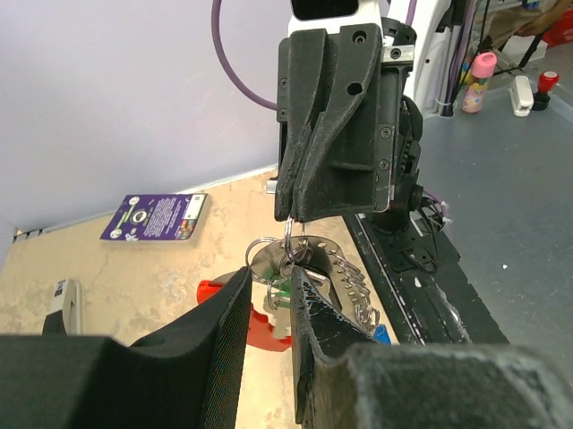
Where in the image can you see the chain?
[362,308]

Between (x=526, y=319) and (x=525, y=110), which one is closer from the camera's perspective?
(x=526, y=319)

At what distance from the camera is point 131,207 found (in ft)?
2.454

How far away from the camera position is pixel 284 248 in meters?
0.176

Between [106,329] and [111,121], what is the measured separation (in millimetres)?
392

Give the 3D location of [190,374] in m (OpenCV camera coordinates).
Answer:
(-0.015, 0.024, 0.052)

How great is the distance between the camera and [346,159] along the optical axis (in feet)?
0.598

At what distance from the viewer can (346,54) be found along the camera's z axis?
17.9 cm

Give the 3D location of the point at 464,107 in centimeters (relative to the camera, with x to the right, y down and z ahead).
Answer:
(39.5, -25.1, 78.8)

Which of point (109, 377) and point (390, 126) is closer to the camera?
point (109, 377)

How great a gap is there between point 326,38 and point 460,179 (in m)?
0.584

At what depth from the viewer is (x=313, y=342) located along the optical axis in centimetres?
7.1

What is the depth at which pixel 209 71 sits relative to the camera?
650 mm

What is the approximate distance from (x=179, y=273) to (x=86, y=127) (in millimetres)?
343

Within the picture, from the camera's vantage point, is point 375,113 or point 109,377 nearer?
point 109,377

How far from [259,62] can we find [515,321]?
2.001 ft

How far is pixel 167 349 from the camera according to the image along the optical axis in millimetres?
64

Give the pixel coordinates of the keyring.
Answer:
[266, 252]

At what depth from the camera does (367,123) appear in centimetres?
18.5
